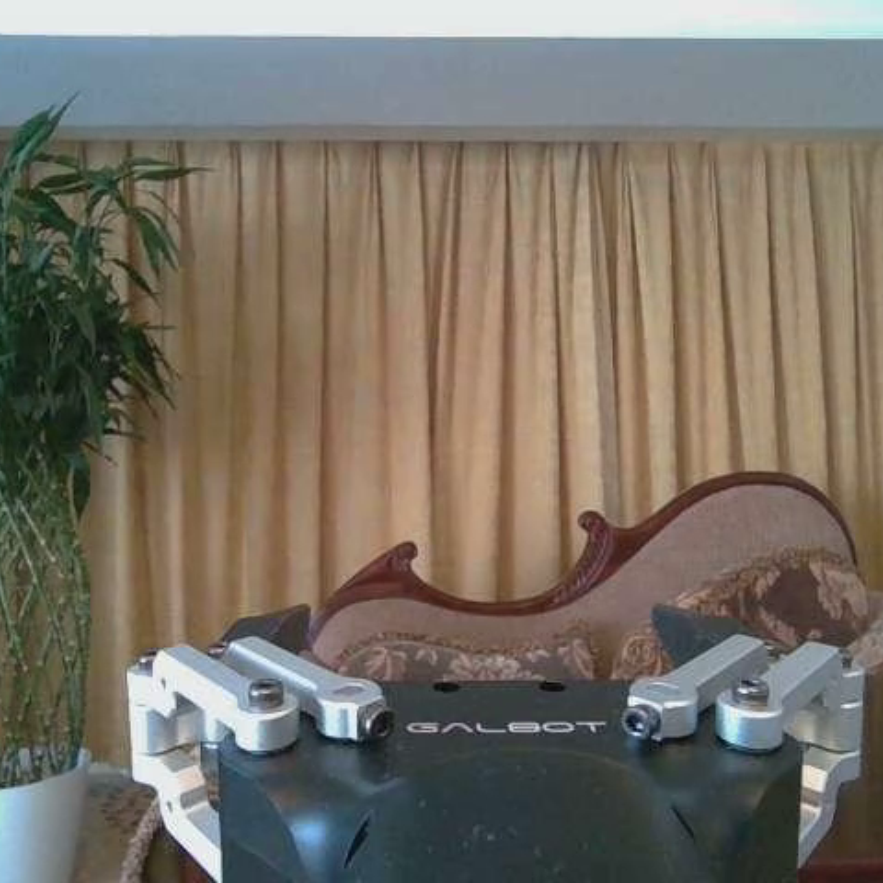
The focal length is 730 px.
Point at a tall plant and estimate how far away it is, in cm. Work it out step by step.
Location: (21, 344)
Opposite edges: (21, 125), (40, 779)
Size in the image = sqrt((40 - 21)^2 + (779 - 125)^2) = 654 px
Real size ≈ 170.7 cm
Distance = focal length * real size / size in the image = 730 * 170.7 / 654 = 190.5 cm
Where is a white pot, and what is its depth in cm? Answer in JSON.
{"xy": [15, 832], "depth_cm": 181.4}
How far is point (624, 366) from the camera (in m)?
2.771
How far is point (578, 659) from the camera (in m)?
1.925
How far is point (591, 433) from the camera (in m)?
2.682
